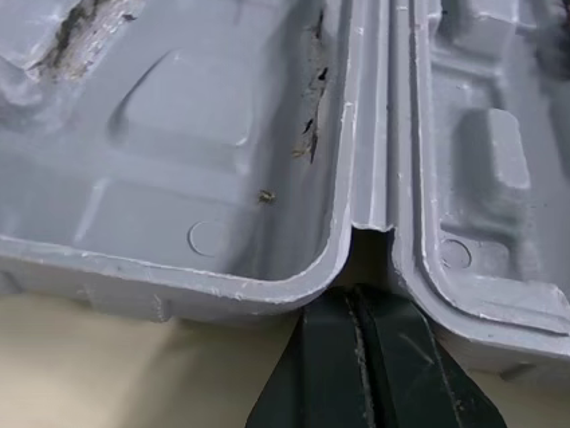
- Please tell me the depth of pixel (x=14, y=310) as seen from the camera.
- 93 millimetres.
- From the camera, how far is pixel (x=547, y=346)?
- 77 millimetres.
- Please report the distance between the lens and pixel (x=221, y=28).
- 134 millimetres.
